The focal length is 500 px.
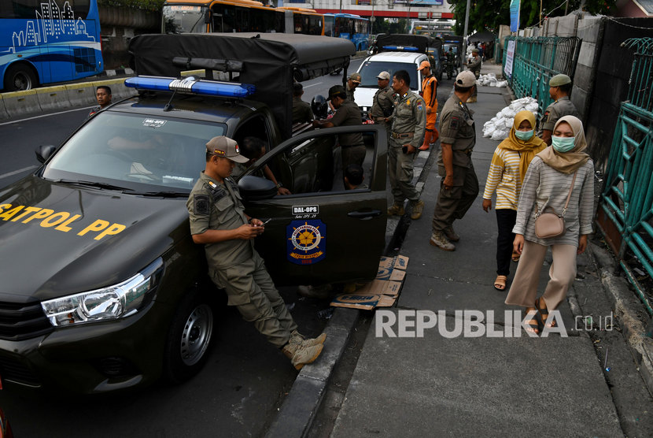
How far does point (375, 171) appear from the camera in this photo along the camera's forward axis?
4.04 meters

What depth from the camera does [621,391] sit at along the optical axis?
11.1 feet

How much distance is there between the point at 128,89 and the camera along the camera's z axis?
1741 centimetres

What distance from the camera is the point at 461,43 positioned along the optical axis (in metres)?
31.4

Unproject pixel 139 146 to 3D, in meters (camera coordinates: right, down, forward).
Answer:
(-1.51, -0.59, 4.02)

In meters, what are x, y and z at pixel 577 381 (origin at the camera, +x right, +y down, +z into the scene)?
(1.74, 1.13, 3.45)

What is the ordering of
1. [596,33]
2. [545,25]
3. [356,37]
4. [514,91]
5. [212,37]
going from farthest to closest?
1. [356,37]
2. [514,91]
3. [545,25]
4. [596,33]
5. [212,37]

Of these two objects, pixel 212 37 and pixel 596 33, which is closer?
pixel 212 37

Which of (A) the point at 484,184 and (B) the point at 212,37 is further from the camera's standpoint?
(A) the point at 484,184

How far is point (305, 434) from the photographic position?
9.72ft

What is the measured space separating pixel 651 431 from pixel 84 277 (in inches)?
137

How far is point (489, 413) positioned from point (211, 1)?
2035 centimetres

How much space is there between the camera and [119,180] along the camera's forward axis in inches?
149

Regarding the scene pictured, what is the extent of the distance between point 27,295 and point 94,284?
34 cm

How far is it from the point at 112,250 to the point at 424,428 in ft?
7.14

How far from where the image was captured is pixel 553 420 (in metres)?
3.10

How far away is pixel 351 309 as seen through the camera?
4.25 metres

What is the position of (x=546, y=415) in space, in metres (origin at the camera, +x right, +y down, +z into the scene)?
(1.39, 1.24, 3.14)

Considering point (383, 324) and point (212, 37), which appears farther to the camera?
point (212, 37)

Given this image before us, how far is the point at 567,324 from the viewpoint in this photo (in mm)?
4133

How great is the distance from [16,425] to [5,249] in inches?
42.7

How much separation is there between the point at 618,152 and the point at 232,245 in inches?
172

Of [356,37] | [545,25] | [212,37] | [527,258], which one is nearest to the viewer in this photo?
[527,258]
